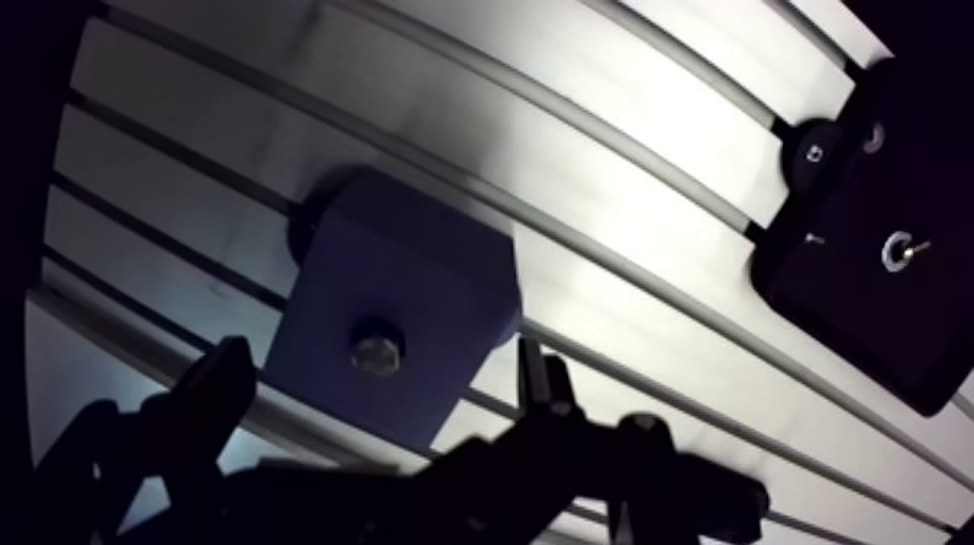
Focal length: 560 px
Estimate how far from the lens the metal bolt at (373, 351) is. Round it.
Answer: Depth: 7 in.
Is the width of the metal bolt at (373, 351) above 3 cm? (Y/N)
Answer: N
